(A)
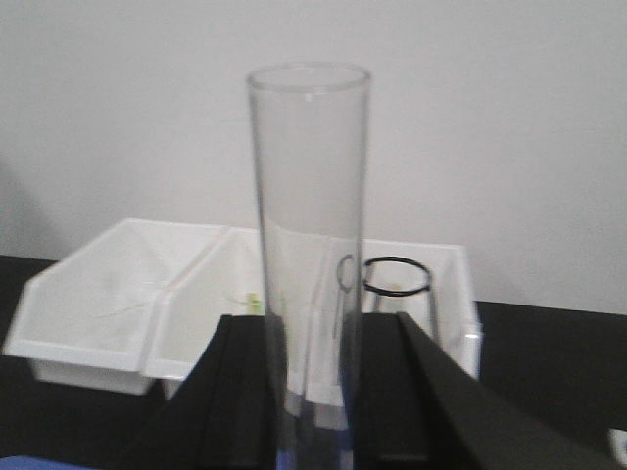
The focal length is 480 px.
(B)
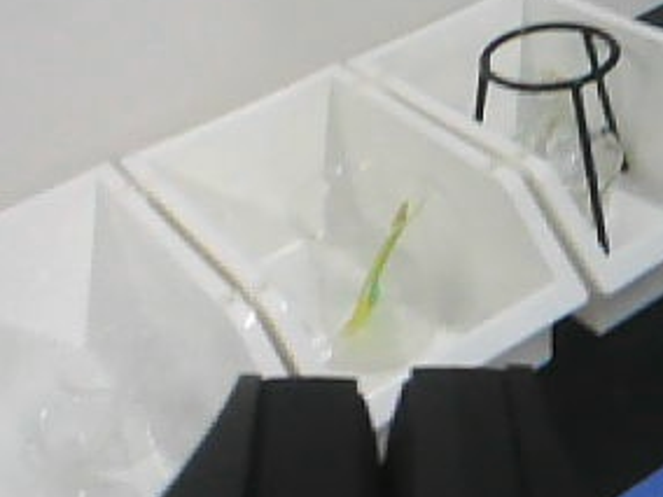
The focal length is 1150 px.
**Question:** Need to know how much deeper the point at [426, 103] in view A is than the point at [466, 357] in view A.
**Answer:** 17.2 centimetres

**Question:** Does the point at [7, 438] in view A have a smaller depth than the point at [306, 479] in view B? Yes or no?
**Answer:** no

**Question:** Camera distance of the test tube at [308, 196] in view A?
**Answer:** 9.0 centimetres

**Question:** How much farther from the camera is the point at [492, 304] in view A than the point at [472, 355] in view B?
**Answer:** 13.6 centimetres

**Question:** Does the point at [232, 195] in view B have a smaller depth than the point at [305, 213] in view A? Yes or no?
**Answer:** no

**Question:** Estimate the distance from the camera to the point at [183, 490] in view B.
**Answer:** 9.8 centimetres

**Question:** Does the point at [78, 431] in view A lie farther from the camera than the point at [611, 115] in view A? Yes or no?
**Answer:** no

